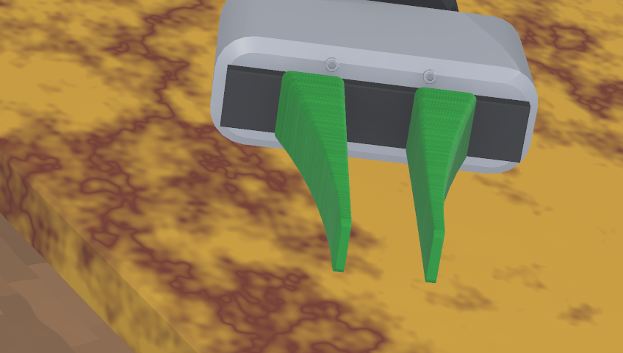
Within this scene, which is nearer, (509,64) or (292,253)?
(509,64)

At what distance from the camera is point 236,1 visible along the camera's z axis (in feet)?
2.395

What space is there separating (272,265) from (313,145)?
190 mm

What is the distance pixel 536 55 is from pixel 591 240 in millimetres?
175

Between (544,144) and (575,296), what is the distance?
129 mm

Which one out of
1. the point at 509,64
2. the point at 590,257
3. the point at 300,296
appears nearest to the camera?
the point at 509,64

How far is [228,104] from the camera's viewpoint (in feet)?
2.262

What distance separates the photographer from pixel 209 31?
0.996 meters

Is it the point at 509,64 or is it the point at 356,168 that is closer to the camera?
the point at 509,64

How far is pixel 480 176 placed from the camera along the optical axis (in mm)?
932

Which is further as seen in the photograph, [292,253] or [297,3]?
[292,253]

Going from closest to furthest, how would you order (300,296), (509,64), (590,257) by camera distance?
(509,64) → (300,296) → (590,257)

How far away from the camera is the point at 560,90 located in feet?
3.361

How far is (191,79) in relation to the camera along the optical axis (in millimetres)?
951

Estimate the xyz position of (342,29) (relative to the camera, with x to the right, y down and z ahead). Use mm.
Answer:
(11, -52, 709)

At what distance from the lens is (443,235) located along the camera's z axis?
1.940 feet

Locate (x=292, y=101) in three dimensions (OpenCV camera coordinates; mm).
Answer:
(-7, -25, 675)

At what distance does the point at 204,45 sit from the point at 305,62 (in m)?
0.298

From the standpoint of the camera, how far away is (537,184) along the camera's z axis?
937mm

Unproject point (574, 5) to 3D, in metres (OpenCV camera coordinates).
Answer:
(0.146, -0.095, 1.117)

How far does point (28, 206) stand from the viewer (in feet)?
2.795

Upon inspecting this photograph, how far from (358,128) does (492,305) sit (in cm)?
17.5
